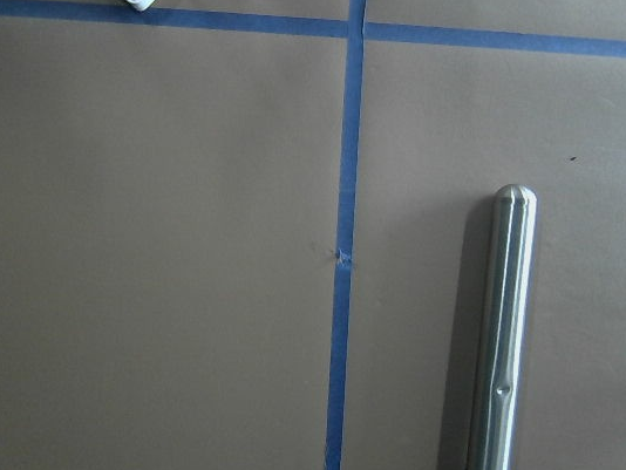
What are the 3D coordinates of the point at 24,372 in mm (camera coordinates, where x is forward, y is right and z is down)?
(320, -169, 80)

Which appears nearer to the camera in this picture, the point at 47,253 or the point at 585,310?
the point at 47,253

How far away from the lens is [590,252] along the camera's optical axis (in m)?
0.336

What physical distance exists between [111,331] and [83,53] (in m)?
0.160

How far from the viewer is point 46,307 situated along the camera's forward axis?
0.317 meters

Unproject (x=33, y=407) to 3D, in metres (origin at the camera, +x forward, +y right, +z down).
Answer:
(0.322, -0.165, 0.101)

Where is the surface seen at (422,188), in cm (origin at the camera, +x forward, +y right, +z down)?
(32.5, 6.5, -2.8)

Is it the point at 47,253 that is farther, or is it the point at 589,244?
the point at 589,244

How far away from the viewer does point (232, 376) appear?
32.8 centimetres

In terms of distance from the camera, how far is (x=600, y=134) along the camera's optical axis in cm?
32.9

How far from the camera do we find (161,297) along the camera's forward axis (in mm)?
321

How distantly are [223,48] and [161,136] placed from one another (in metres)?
0.062

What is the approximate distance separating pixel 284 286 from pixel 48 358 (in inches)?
5.66

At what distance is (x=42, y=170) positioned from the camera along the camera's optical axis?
309mm

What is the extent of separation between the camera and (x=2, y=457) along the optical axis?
32.4cm

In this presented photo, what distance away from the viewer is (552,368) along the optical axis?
34.2cm

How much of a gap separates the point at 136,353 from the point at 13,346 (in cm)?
7.1

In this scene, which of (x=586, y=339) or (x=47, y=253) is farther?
(x=586, y=339)

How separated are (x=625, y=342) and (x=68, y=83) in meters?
0.369

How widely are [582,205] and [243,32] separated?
8.95 inches

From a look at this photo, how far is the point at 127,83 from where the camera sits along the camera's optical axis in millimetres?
308
